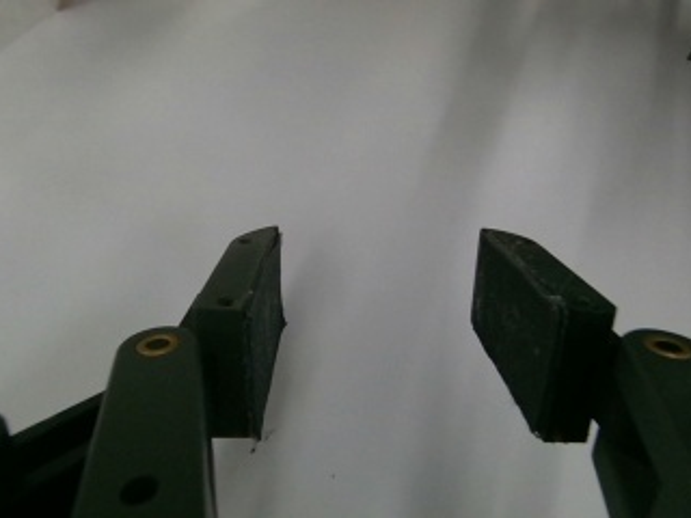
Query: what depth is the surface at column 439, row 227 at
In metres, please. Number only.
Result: 0.176
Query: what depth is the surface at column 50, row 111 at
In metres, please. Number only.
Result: 0.150
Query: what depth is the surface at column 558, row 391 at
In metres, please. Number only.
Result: 0.075
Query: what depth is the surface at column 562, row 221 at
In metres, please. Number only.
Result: 0.196
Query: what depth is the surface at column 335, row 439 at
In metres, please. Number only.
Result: 0.136
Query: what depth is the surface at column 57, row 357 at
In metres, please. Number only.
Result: 0.123
